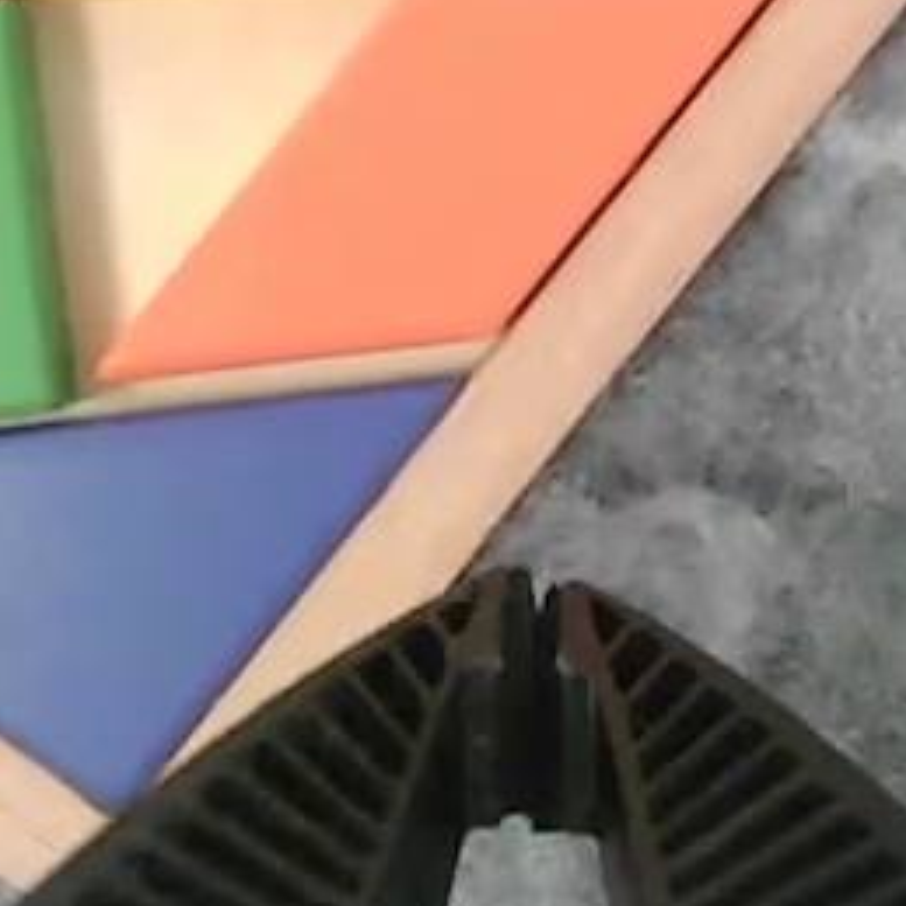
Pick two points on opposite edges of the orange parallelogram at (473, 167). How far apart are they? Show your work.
True size ≈ 2.6 cm
Opposite edges: (343, 62), (569, 244)
Apparent size = √((569 - 343)² + (244 - 62)²) = 290 px
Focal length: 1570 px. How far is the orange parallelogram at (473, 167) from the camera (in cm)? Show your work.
Depth = focal length × true size / apparent size = 1570 × 2.6 / 290 = 14.1 cm
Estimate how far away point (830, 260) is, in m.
0.158
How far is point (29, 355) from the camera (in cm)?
13.8
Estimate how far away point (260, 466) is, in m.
0.142
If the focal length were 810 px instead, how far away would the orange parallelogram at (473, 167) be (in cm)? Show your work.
Depth = focal length × true size / apparent size = 810 × 2.6 / 290 = 7.3 cm
